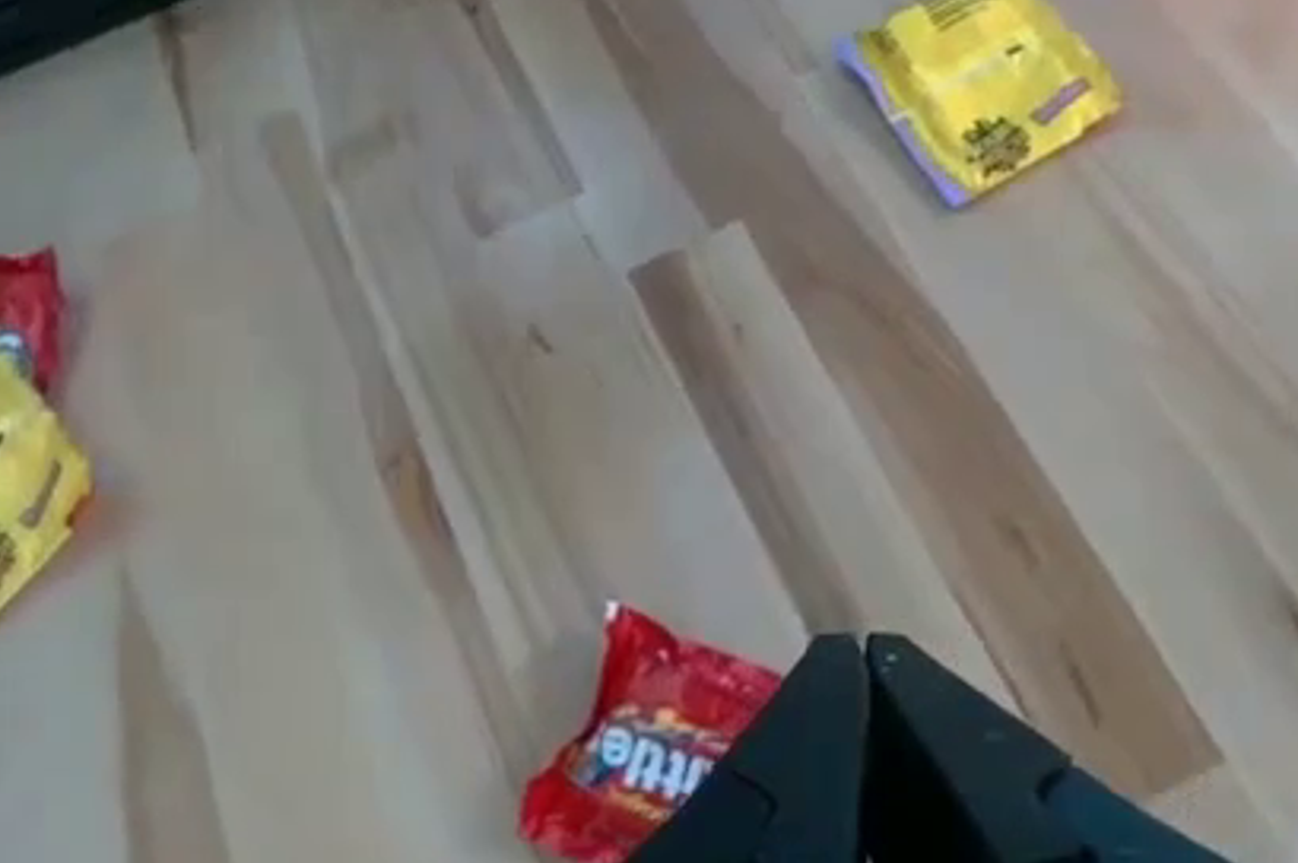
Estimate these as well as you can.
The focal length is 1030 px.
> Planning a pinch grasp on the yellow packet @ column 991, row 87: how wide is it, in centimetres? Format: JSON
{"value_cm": 7.3}
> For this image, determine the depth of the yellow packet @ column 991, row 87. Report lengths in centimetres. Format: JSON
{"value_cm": 36.3}
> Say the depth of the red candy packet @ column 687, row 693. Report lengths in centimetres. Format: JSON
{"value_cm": 29.5}
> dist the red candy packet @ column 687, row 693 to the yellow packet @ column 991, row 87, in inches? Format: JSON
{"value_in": 9.3}
